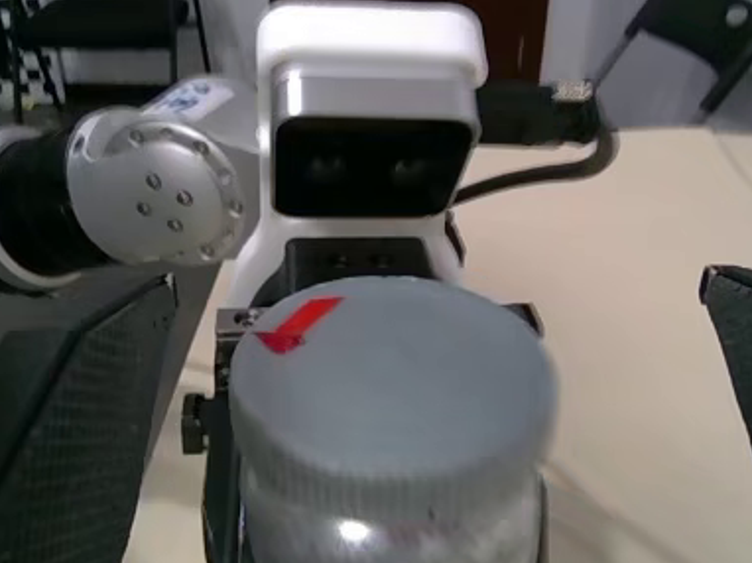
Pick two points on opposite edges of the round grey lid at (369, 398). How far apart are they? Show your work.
Physical size ≈ 4.1 cm
Edge pixels: (231, 398), (554, 398)
Size in pixels = 554 - 231 = 323 px
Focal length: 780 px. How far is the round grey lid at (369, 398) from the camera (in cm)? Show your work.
Distance = focal length * physical size / size in pixels = 780 * 4.1 / 323 = 9.9 cm
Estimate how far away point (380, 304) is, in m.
0.119
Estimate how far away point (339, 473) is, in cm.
8.7
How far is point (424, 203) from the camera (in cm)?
18.4
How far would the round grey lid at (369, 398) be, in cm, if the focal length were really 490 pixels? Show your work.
Distance = focal length * physical size / size in pixels = 490 * 4.1 / 323 = 6.2 cm
